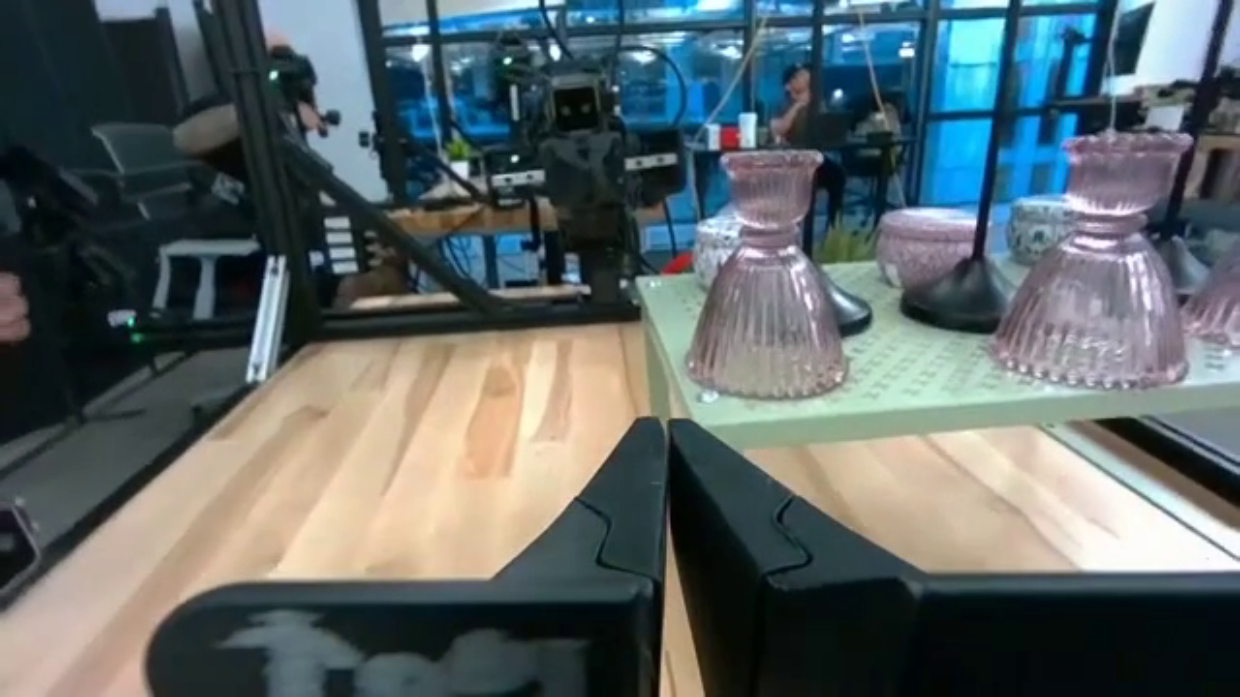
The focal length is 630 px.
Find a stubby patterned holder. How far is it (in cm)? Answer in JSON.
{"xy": [1091, 330], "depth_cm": 24.3}
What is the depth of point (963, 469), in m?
0.435
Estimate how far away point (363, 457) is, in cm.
49.0
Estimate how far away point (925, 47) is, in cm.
466.2
